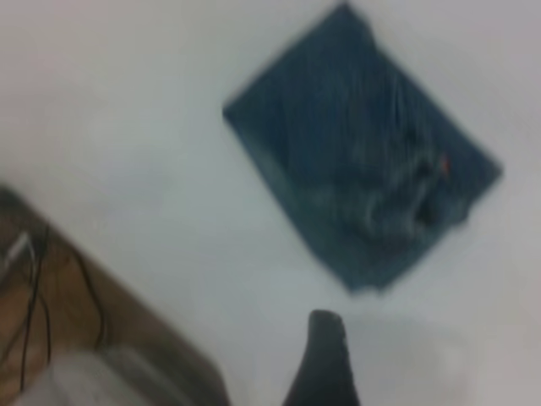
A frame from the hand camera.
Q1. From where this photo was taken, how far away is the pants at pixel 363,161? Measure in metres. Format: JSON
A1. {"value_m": 0.54}

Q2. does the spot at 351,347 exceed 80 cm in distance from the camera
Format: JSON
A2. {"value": false}

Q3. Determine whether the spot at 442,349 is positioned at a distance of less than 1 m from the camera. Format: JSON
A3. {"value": true}

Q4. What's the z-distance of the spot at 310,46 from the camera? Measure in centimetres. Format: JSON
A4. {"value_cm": 56}

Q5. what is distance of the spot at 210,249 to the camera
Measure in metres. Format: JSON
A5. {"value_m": 0.54}

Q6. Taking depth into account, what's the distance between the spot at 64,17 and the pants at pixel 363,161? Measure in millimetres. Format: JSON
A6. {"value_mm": 384}

